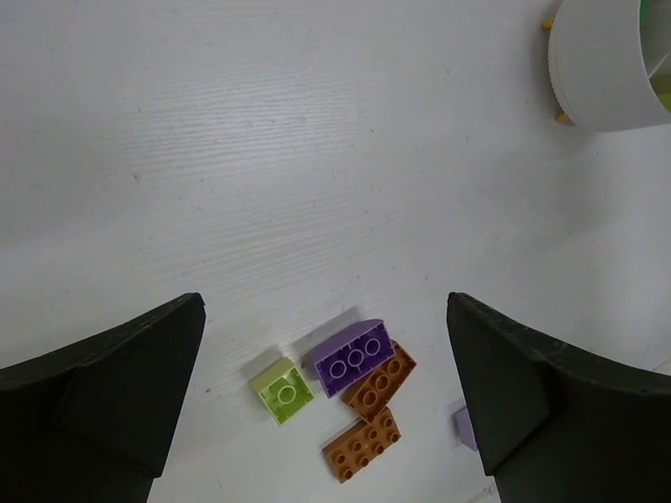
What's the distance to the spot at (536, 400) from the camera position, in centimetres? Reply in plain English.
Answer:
The spot at (536, 400) sits 8.1 cm from the camera.
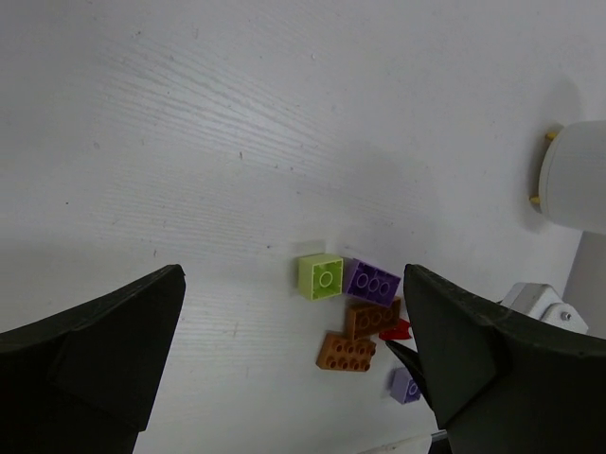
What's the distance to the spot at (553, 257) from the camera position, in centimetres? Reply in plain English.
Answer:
The spot at (553, 257) sits 61.0 cm from the camera.
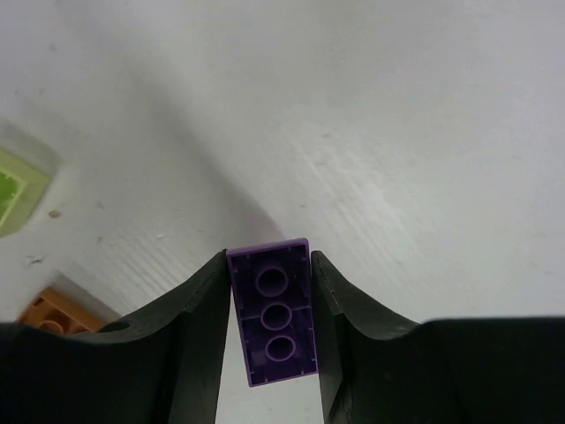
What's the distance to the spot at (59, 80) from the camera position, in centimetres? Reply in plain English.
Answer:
The spot at (59, 80) sits 16.3 cm from the camera.
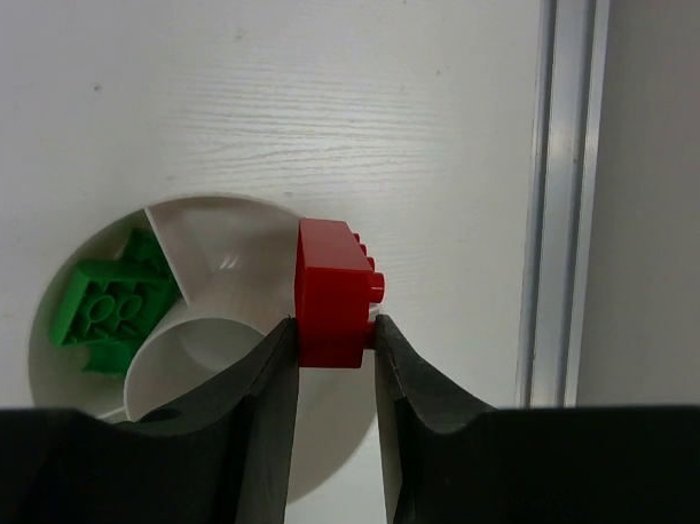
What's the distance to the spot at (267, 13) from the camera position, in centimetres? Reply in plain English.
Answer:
The spot at (267, 13) sits 26.0 cm from the camera.
